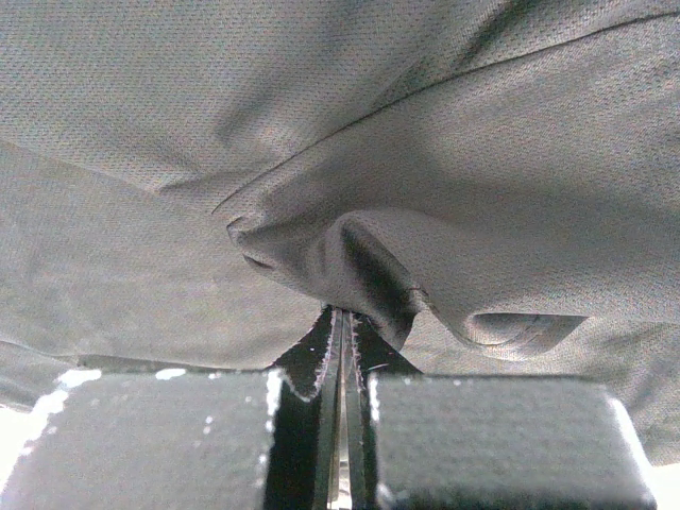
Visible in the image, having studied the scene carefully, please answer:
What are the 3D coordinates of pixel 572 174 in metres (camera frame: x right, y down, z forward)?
(0.061, -0.022, 0.110)

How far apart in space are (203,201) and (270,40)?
0.205ft

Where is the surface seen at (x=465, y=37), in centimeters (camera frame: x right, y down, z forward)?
(2.8, -5.5, 9.9)

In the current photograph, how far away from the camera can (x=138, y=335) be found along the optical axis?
0.654ft

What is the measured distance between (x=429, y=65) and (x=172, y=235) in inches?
4.80

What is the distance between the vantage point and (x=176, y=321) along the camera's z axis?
19.5 centimetres

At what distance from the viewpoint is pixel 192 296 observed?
0.187 meters

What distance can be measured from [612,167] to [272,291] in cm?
13.6

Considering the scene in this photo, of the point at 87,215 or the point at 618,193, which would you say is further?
the point at 87,215

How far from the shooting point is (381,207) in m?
0.131

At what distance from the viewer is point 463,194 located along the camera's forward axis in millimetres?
122

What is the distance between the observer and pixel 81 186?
0.153 meters

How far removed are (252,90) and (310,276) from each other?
2.45 inches

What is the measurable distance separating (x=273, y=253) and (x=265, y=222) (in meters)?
0.012

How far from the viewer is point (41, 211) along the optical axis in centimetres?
15.5

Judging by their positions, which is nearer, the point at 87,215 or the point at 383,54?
the point at 383,54

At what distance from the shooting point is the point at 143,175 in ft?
0.450

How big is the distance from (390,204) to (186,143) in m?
0.072

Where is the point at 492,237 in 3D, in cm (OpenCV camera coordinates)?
(4.1, -0.5, 11.7)

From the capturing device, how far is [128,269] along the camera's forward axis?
0.176 m
